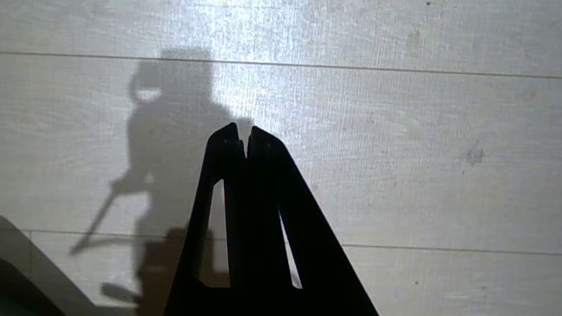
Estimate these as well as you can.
In this photo, does the spot at 508,216 lie less than 130 centimeters from the point the shot was taken from? Write 1 for yes and 0 for no.
=> 1
Looking at this photo, what's the depth of the spot at 2,32?
=> 46.8 centimeters
what is distance of the spot at 501,71 to the camera
=> 54.8 centimeters
How far off is the spot at 2,32 from the spot at 93,239?
=> 24.5 centimeters
The spot at 266,52: more than 30 centimeters from the lens or not? Write 1 for yes and 0 for no.
=> 1
